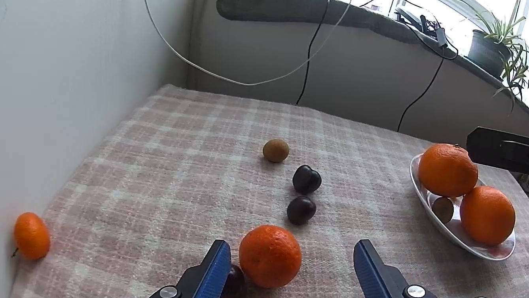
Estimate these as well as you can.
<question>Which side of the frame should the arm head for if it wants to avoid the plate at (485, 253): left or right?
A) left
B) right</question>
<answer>A) left</answer>
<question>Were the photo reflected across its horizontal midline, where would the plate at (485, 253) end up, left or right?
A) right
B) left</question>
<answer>A) right</answer>
